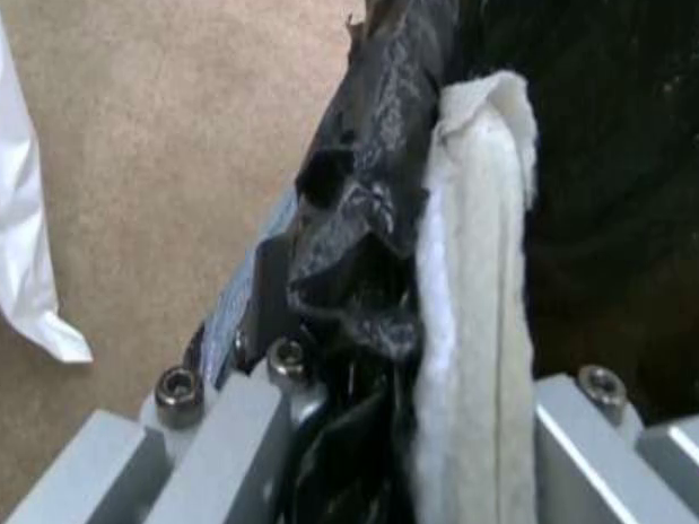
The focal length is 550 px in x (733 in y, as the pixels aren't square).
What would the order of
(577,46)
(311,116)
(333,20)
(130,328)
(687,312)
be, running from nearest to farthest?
1. (577,46)
2. (687,312)
3. (130,328)
4. (311,116)
5. (333,20)

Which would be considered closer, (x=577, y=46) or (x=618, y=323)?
(x=577, y=46)

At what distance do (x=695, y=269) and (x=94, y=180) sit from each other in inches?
21.84

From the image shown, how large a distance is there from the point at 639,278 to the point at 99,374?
420 millimetres

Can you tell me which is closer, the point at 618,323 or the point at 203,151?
the point at 618,323

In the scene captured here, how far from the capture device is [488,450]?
0.281 ft

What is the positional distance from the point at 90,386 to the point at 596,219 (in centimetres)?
41.5

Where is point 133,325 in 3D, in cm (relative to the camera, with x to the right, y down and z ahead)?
(-20.2, 4.5, 50.7)

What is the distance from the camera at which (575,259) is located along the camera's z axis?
0.693ft

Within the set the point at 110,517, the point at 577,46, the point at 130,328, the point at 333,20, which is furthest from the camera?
the point at 333,20

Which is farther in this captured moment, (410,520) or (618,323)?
(618,323)

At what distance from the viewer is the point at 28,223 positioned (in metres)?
0.419

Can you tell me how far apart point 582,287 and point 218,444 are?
0.568 feet

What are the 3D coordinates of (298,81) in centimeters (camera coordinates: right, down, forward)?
(-7.4, -19.5, 79.2)

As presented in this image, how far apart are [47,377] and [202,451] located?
0.448 metres

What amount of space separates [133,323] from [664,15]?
1.512 ft

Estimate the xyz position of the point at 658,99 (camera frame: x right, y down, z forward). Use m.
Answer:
(0.097, -0.038, 0.182)

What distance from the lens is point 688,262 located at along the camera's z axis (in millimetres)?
209

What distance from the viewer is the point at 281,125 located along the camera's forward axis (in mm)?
727

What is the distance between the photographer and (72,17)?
2.371 ft

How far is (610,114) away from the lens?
184 millimetres

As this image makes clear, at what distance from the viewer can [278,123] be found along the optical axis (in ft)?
2.390

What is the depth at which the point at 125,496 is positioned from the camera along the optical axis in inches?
3.10
